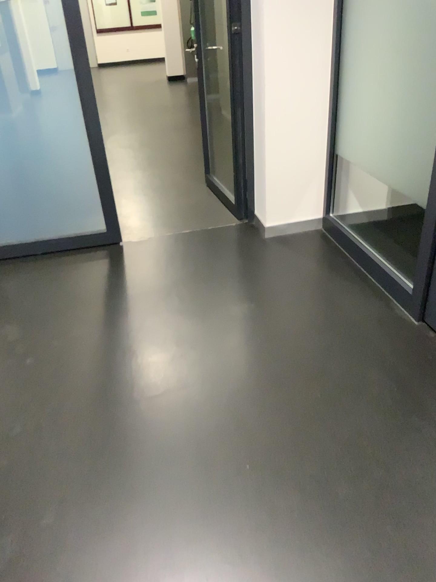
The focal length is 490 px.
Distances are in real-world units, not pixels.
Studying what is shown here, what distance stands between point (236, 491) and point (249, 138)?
2209 mm

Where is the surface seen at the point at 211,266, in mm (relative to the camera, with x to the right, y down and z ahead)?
(-35, -112, 2910)

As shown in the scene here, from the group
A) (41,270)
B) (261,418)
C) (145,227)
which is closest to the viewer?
(261,418)

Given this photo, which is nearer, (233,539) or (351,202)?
(233,539)

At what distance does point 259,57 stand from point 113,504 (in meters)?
2.40

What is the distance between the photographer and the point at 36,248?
3.20 metres

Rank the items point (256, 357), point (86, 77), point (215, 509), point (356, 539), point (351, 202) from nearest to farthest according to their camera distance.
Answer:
point (356, 539)
point (215, 509)
point (256, 357)
point (86, 77)
point (351, 202)

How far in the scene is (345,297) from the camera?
8.25ft

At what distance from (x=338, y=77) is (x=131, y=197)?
1.87 m

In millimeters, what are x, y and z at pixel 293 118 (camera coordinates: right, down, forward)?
(452, -989, 2893)

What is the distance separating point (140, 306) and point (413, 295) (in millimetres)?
1361

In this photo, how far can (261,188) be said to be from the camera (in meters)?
3.17

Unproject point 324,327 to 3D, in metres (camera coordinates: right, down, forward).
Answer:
(0.51, 0.20, 2.31)

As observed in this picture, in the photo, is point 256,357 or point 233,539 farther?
point 256,357

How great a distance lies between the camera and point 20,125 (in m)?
2.85

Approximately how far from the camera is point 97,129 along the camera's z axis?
302 cm

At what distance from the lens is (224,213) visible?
12.0 ft

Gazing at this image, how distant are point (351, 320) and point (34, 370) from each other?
1.50 m

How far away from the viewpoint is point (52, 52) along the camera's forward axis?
2.70m

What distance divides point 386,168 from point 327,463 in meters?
1.44

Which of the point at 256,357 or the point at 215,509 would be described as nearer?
the point at 215,509

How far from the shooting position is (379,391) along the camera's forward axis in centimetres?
193

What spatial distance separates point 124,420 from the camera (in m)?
1.89
